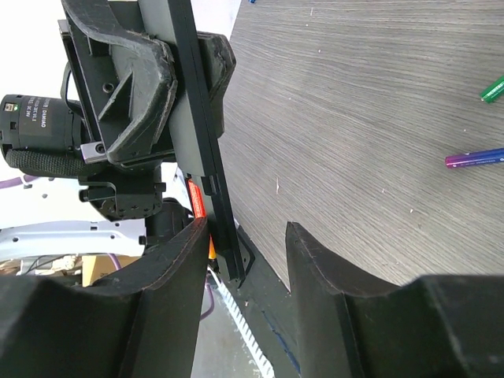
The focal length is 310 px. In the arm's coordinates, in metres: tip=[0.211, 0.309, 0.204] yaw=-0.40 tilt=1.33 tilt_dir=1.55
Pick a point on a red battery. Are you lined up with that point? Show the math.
Red battery: pixel (197, 197)
Spot straight below the gripper: (441, 243)
Error right in the picture ≈ 0.001 m
Error up in the picture ≈ 0.010 m
Picture right, in the arm's axes = (cos(yaw), sin(yaw)) = (cos(-0.40), sin(-0.40)) = (0.921, -0.389)
Picture up, in the arm's axes = (-sin(yaw), cos(yaw)) = (0.389, 0.921)
Move = error right * picture right + error up * picture up = 0.001 * (0.921, -0.389) + 0.010 * (0.389, 0.921) = (0.005, 0.009) m
Goal = tip + move = (0.211, 0.309) + (0.005, 0.009) = (0.216, 0.318) m
Distance to move = sqrt(0.005^2 + 0.009^2) = 0.010 m
Lined up (within 0.02 m)? 0.010 < 0.02, so yes
